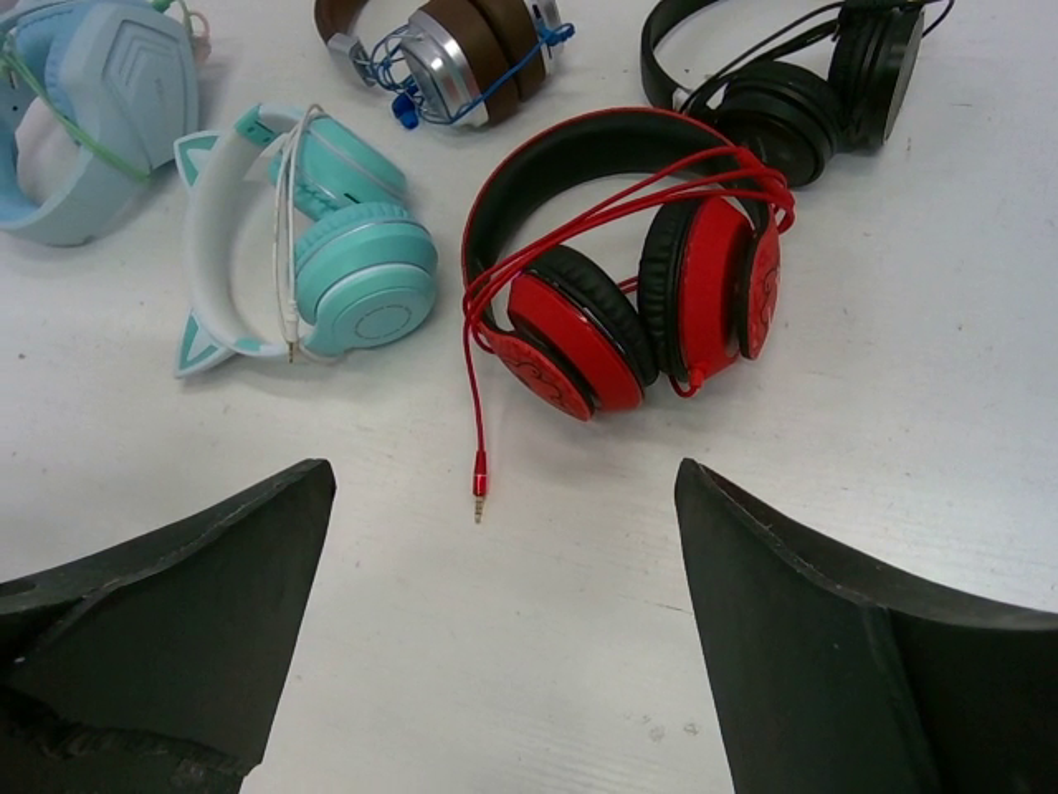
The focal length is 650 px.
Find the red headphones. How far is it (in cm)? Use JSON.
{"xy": [579, 346], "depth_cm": 28.4}
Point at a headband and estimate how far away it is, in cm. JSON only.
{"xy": [619, 141], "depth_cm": 37.7}
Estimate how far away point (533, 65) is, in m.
0.407
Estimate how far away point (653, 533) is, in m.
0.325
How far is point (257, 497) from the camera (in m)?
0.116
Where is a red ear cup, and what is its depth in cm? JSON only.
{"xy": [567, 306], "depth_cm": 28.2}
